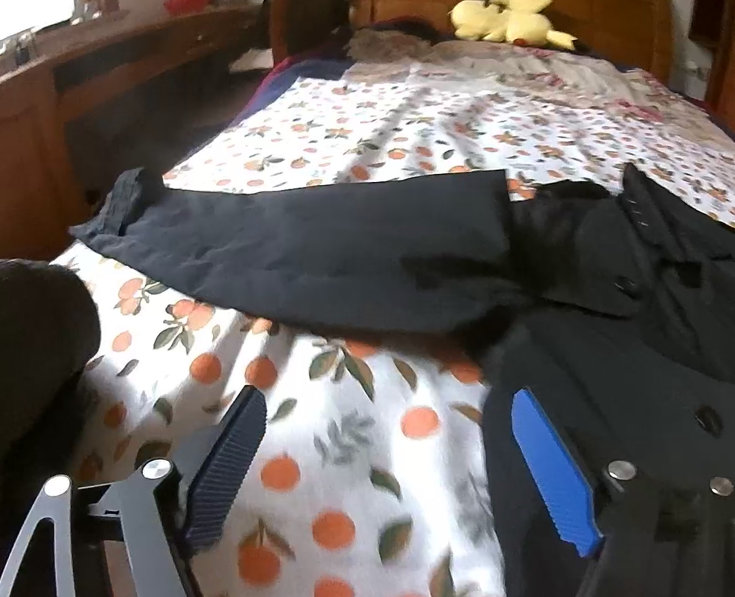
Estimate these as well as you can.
In this image, which is closer: the spot at (240, 355) or the orange-print bedspread seen at (343, 470)? Answer: The orange-print bedspread seen at (343, 470) is in front.
Tell me the distance from the viewpoint to the spot at (577, 279). I need it in mm. Answer: Around 266 mm.
distance from camera to the spot at (640, 56), in mm? Answer: The depth is 1113 mm.
distance from the spot at (184, 112) to the orange-print bedspread seen at (343, 470), in mm? Answer: Somewhere around 1264 mm.
Depth-wise, the spot at (184, 112) or the spot at (200, 248): which comes first? Answer: The spot at (200, 248) is closer to the camera.
Give me the depth of the spot at (512, 270). I need it in mm. Answer: 238 mm from the camera.
What's the camera depth reading for the spot at (399, 379), in mm? Answer: About 222 mm.
